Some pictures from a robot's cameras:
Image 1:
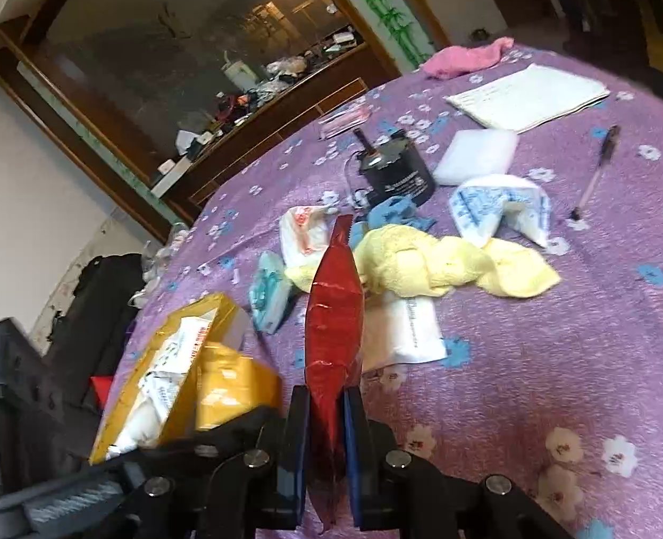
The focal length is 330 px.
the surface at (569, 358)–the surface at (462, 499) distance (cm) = 11.8
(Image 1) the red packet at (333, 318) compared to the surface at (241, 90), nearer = red packet at (333, 318)
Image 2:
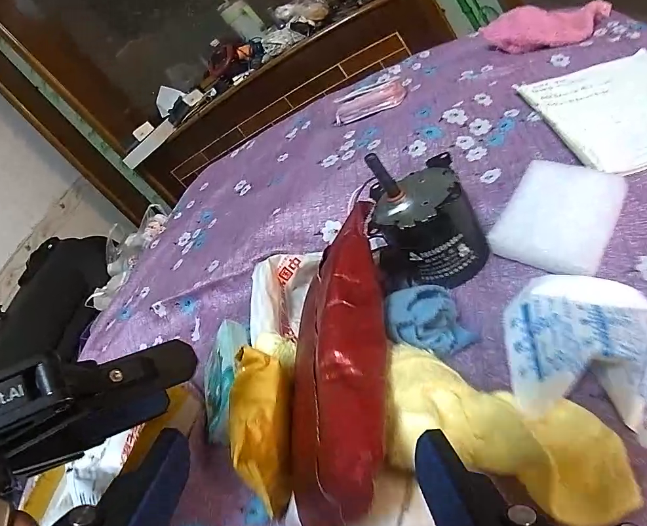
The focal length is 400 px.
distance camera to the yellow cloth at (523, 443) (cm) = 12.7
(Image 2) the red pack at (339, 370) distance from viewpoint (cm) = 15.6
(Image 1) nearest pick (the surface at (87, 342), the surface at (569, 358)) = surface at (569, 358)
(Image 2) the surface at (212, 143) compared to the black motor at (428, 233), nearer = black motor at (428, 233)
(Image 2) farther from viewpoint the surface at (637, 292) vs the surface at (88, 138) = surface at (88, 138)
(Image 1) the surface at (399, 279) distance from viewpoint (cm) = 21.5
